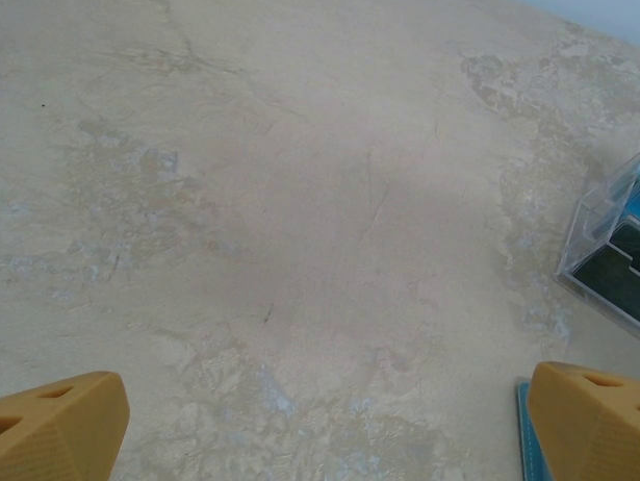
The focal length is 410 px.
Depth to the spot at (x=365, y=172), please.
A) 12.9 inches
B) 23.9 inches
C) 6.9 inches
D) 3.7 inches
A
Depth to the spot at (x=40, y=295), please.
A) 9.3 inches
B) 4.2 inches
A
Depth to the spot at (x=286, y=186), please.
A) 22.2 inches
B) 12.0 inches
C) 41.1 inches
B
Depth to the spot at (x=209, y=127), please.
A) 21.9 inches
B) 12.2 inches
C) 39.4 inches
D) 6.8 inches
B
